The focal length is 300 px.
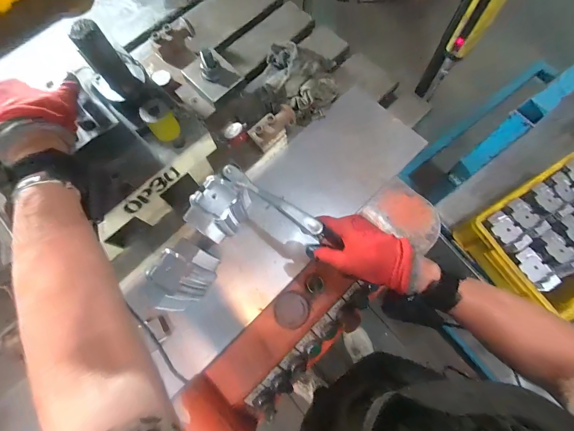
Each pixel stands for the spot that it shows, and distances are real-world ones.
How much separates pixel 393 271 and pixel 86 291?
11.79 inches

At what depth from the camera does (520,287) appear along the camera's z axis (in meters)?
0.665

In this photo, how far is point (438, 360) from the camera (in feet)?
3.756

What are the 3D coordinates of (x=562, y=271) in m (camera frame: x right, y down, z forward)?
(0.583, 0.119, 0.638)

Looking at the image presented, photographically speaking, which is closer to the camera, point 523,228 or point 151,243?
point 151,243

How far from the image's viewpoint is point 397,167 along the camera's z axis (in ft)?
1.807

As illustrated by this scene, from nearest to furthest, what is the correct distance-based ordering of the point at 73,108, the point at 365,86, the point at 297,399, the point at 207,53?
the point at 73,108 < the point at 207,53 < the point at 365,86 < the point at 297,399

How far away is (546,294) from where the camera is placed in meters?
0.636

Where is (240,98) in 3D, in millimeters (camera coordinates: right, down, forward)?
(-92, -229, 595)

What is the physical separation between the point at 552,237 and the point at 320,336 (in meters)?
0.563

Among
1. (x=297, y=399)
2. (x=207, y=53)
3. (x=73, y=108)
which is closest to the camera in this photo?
(x=73, y=108)

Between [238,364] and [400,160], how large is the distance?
0.462 meters

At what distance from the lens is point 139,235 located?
55.1 cm

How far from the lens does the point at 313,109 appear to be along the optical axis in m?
0.615

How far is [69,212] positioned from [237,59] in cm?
53.3

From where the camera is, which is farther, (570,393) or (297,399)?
(297,399)

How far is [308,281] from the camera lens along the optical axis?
531 millimetres

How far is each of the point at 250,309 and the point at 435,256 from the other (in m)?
0.546

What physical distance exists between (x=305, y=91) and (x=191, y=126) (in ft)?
0.788

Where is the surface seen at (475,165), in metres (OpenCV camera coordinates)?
(0.371, -0.098, 0.595)

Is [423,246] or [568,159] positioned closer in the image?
[423,246]

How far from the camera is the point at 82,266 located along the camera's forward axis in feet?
0.880

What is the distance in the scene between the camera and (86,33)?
37.7cm
